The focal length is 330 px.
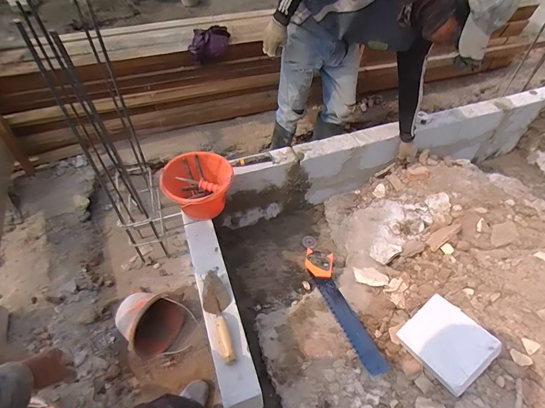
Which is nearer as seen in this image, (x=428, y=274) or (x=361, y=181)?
(x=428, y=274)

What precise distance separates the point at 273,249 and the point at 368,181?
0.552 metres

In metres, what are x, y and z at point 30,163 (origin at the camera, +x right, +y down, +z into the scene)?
(-1.084, -0.184, 1.458)

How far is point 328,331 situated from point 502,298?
0.539 meters

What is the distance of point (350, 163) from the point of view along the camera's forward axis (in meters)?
1.439

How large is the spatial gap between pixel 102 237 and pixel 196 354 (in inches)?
26.57

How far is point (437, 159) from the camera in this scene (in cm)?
147.9

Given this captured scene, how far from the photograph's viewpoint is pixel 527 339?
2.922 ft

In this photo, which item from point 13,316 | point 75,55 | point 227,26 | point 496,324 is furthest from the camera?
point 227,26

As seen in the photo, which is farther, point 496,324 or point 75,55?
point 75,55

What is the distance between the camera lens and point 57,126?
1423mm

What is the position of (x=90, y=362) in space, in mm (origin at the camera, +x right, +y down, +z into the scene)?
(-621, 540, 1110)

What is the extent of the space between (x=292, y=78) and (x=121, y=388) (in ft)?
4.352

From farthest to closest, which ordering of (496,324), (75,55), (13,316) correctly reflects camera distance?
1. (75,55)
2. (13,316)
3. (496,324)

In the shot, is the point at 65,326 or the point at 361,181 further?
the point at 361,181

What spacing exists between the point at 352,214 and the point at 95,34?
4.450 feet

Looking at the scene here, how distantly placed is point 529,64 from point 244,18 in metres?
1.684

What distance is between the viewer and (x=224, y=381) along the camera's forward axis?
82.4cm

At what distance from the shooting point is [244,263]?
4.688ft

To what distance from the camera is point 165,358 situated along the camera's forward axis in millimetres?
1170

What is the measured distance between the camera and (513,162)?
68.38 inches

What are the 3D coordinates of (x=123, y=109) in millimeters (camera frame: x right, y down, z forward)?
(-681, -435, 1491)

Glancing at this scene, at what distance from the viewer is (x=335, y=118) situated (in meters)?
1.481
